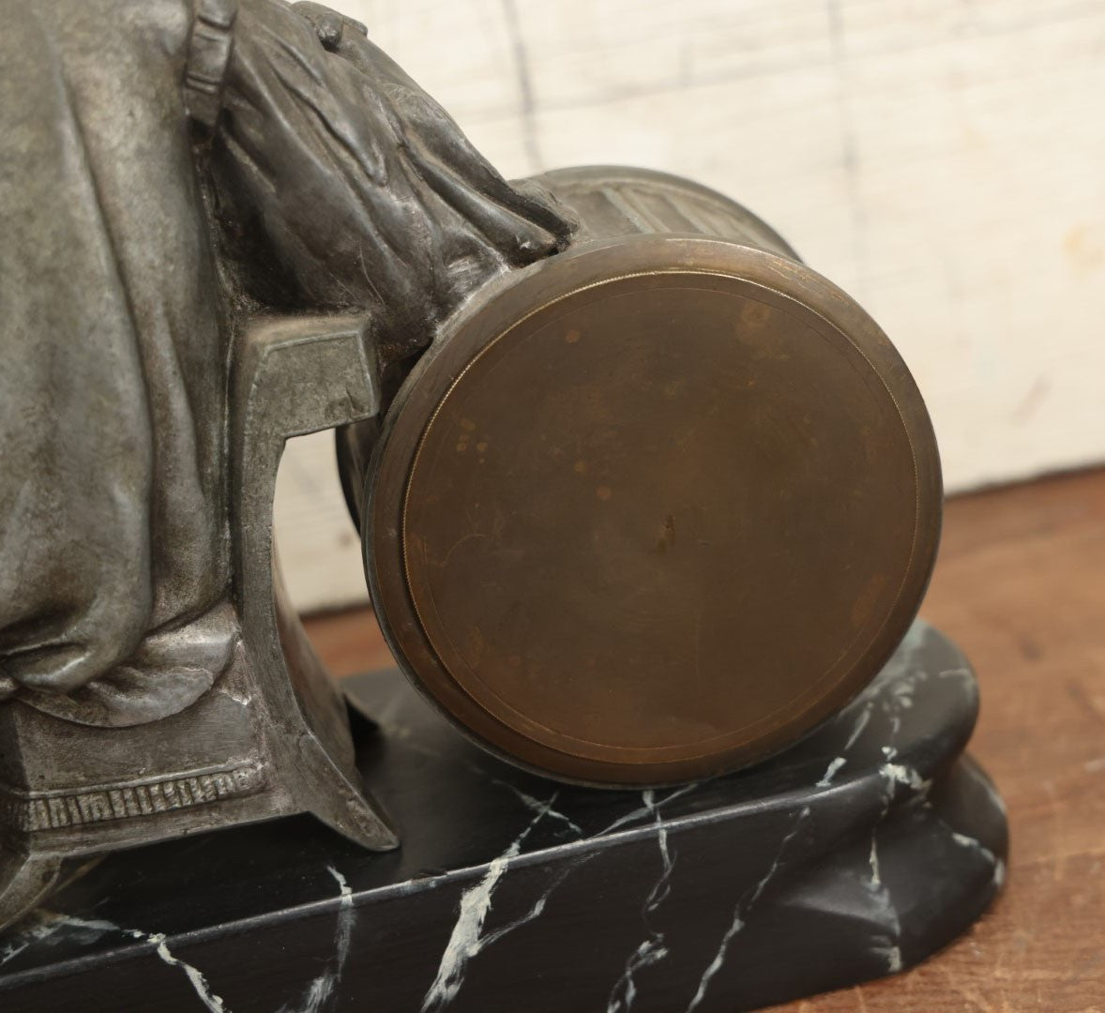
The true width of the brass plate rim is 0.10 m.
Seen from the camera, the brass cylinder lies at a depth of 0.38 m.
The width across the brass cylinder works out to 0.10 m.
